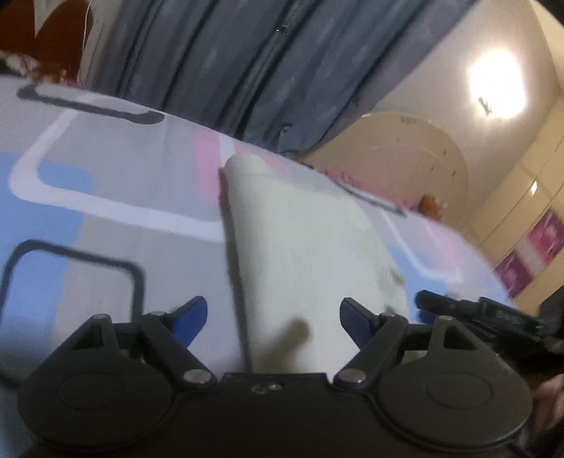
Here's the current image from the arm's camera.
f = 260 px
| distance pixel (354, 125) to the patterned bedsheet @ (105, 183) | 1341mm |
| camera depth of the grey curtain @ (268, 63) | 942mm |
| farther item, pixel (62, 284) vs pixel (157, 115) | pixel (157, 115) |
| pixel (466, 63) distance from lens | 1026mm |
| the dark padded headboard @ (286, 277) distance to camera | not visible |
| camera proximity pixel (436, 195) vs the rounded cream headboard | the rounded cream headboard |
